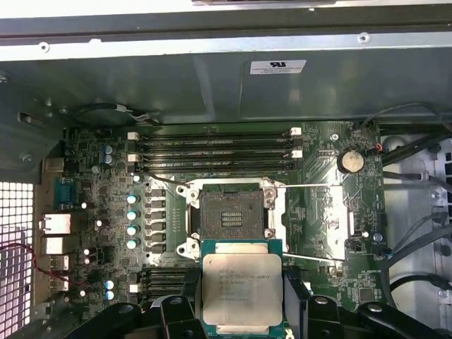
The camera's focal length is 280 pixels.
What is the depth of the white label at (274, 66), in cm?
15.8
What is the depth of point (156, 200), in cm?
25.9
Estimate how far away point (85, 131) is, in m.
0.271
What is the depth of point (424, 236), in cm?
20.7
